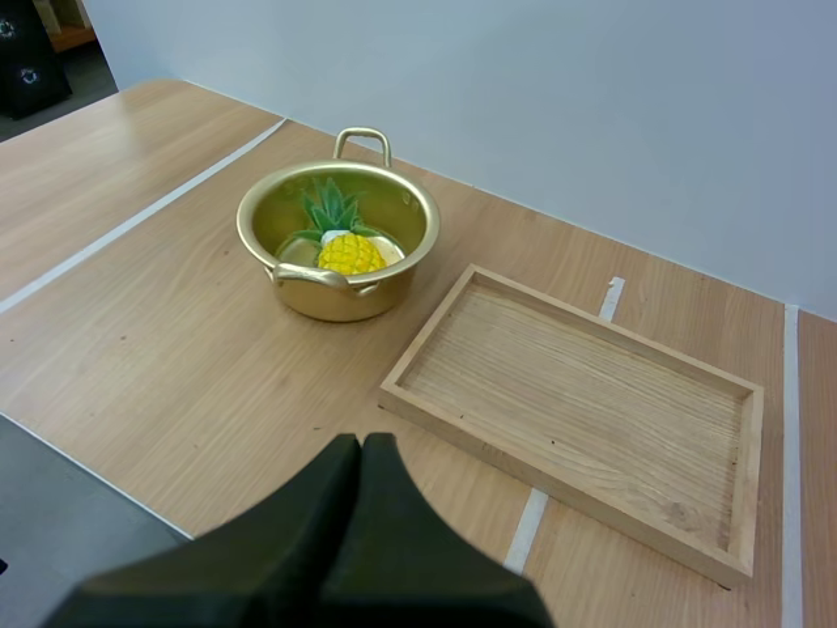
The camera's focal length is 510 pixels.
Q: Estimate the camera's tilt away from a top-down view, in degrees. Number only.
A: 42
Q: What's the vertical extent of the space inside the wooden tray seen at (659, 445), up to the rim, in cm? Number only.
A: 1.6
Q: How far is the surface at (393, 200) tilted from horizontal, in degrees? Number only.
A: 78
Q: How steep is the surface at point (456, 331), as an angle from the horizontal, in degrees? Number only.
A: 1
